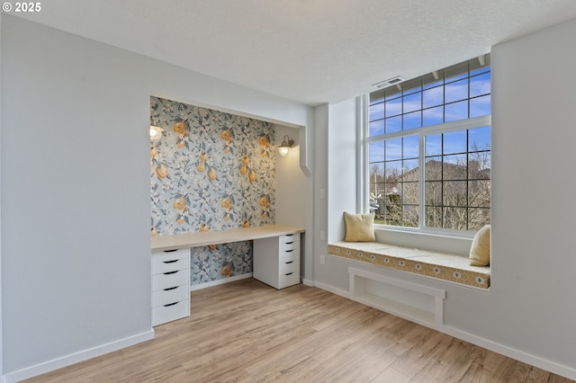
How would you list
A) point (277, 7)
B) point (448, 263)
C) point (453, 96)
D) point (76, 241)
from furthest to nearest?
point (453, 96)
point (448, 263)
point (76, 241)
point (277, 7)

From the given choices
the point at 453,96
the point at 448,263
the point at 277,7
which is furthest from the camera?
the point at 453,96

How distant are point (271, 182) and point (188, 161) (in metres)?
1.35

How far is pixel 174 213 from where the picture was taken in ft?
11.1

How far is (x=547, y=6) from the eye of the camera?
1.74 m

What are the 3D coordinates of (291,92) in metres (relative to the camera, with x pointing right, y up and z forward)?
(0.04, 1.16, 3.19)

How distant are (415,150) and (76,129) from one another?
3.46 metres

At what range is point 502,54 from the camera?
219cm

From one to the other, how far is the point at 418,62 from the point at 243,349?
2921 millimetres

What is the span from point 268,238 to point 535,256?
8.98 feet

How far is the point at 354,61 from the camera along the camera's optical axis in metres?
2.45

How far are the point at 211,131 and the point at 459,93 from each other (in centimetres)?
302

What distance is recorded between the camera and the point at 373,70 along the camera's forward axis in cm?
263

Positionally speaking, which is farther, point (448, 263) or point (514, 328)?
point (448, 263)

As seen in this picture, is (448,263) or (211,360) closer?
(211,360)

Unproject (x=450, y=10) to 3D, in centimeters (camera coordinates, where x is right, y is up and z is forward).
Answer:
(105, 117, 176)

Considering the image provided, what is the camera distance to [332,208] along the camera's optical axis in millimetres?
3609

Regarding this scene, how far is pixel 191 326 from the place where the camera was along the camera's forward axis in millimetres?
2602

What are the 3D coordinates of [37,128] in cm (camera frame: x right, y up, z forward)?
(-176, 45, 192)

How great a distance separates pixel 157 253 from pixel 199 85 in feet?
5.55

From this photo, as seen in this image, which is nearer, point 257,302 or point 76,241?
point 76,241

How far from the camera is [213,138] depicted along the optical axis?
369 centimetres

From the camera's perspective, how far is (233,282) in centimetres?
385
